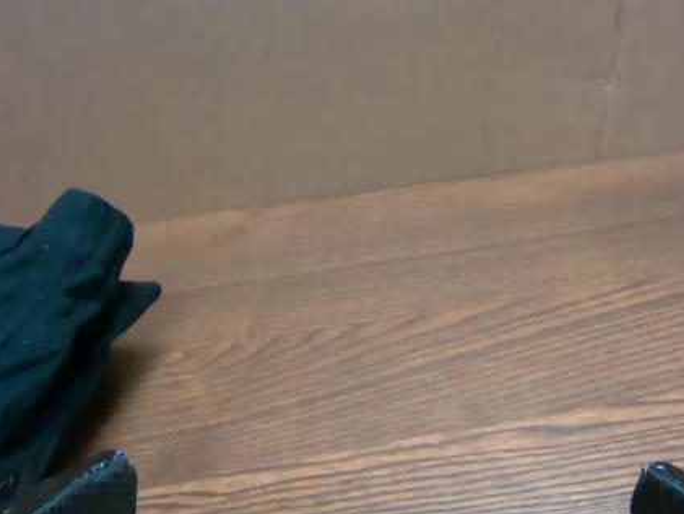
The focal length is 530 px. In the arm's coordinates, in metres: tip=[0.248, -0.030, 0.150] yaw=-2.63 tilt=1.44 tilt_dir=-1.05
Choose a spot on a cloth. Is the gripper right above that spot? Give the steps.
Cloth: pixel (2, 303)
Spot straight below the gripper: below the image
Gap right in the image ≈ -0.195 m
Gap up in the image ≈ 0.152 m
Image right, in the arm's axes = (cos(yaw), sin(yaw)) = (cos(-2.63), sin(-2.63)) = (-0.872, -0.490)
Image up, in the arm's axes = (-sin(yaw), cos(yaw)) = (0.490, -0.872)
Move = gap right * image right + gap up * image up = -0.195 * (-0.872, -0.490) + 0.152 * (0.490, -0.872) = (0.245, -0.037) m
New position = tip + move = (0.248, -0.030) + (0.245, -0.037) = (0.493, -0.067) m
Length of the move = sqrt(0.245^2 + (-0.037)^2) = 0.248 m
Lined up (within 0.02 m)? 0.248 >= 0.02, so no
